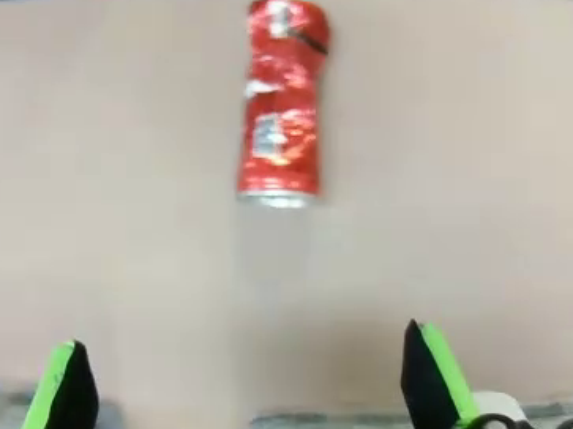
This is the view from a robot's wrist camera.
Depth reading at the surface at 193,286? Report lengths in cm. Return JSON.
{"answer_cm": 37}
Not the pixel distance, the real one: how far is the surface at 295,63 from the surface at 343,123? Report lengths in cm. Return JSON.
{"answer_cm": 6}
Check whether the distance from the camera to the surface at 239,213 is below 20cm. Return JSON.
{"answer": false}
Estimate the distance between the camera and the surface at 295,63. Report lengths in cm. Return JSON.
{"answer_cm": 33}
How far away from the viewer does the surface at 398,226 sit? Report lengths in cm. Return JSON.
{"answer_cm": 36}
